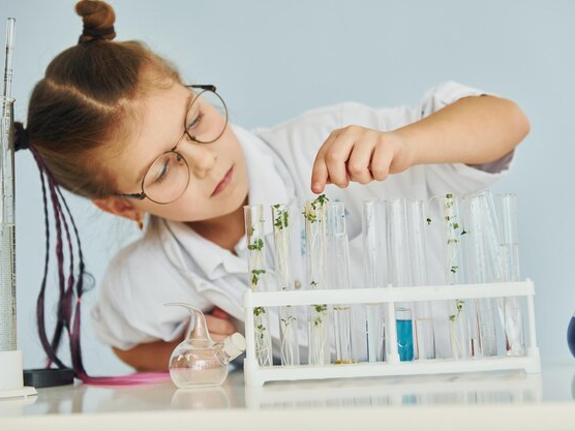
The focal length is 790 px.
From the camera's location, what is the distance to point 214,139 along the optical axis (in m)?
1.36

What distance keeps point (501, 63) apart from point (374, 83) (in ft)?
0.91

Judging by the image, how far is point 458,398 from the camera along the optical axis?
2.26 feet

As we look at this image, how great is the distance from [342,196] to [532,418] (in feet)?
2.87

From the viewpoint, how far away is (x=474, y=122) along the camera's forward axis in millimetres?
1295

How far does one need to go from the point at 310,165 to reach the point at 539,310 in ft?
2.01

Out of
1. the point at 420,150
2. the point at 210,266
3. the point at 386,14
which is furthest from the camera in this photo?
the point at 386,14

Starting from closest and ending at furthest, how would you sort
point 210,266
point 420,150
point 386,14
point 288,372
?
point 288,372, point 420,150, point 210,266, point 386,14

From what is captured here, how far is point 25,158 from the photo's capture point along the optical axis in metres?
1.82

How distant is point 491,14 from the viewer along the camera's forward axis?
175 centimetres

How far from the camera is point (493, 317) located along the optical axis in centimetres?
90

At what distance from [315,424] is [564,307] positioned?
4.00 feet

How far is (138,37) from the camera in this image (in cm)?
183

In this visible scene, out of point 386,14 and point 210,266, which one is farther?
point 386,14

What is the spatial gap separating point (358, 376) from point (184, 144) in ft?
1.85

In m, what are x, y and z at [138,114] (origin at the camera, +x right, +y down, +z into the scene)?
(-0.25, -0.17, 1.32)

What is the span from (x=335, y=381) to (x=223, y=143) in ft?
2.03

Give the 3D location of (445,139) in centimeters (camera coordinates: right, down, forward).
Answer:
(24, -12, 124)

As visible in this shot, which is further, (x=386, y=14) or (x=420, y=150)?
(x=386, y=14)

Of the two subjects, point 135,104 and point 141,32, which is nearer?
point 135,104

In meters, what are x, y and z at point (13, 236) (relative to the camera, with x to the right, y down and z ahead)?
(-0.33, 0.02, 0.95)

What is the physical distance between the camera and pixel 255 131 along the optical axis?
5.51ft

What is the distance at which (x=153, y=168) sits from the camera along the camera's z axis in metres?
1.32
